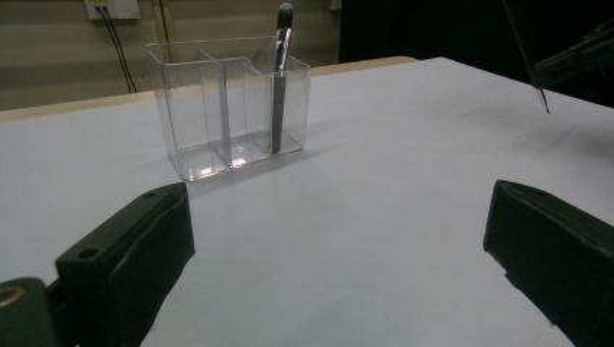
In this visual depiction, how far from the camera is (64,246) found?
0.206m

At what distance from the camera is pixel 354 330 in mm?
174

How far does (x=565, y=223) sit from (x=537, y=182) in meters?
0.297

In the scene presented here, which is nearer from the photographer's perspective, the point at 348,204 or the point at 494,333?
the point at 494,333

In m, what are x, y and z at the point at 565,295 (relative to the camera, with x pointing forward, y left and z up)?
(0.068, -0.056, -0.027)

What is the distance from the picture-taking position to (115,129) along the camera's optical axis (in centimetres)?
33.7

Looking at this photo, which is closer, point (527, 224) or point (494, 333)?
point (527, 224)

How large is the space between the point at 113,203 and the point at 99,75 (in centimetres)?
126.0

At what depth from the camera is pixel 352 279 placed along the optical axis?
0.202 meters

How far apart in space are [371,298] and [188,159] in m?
0.177

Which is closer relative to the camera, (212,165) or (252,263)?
(252,263)

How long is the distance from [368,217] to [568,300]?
0.602 ft

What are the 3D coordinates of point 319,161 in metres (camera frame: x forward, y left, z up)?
(0.315, -0.012, 0.012)

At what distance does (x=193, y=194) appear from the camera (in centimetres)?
25.8

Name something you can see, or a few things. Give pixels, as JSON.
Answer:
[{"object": "clear plastic organiser", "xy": [228, 104]}]

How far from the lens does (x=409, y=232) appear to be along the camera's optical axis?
241mm

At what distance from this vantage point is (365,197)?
0.893 ft

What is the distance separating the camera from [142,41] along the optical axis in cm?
126.8
